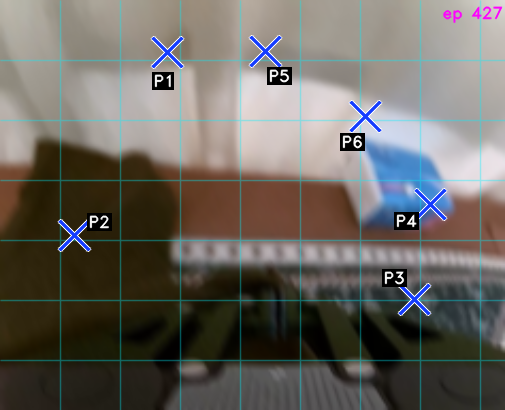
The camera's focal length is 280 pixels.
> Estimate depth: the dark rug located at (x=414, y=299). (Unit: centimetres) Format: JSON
{"result_cm": 26.6}
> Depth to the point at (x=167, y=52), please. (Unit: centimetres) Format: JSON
{"result_cm": 19.6}
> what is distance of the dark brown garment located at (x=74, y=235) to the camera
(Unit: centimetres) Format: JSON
{"result_cm": 21.7}
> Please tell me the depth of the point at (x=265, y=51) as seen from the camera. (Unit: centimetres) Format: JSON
{"result_cm": 20.9}
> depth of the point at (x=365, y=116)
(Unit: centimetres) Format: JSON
{"result_cm": 27.7}
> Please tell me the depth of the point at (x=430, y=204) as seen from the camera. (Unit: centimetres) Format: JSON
{"result_cm": 27.9}
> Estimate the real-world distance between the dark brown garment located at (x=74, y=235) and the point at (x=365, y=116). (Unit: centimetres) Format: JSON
{"result_cm": 31.4}
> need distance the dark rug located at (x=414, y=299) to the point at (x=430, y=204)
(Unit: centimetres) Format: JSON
{"result_cm": 11.2}
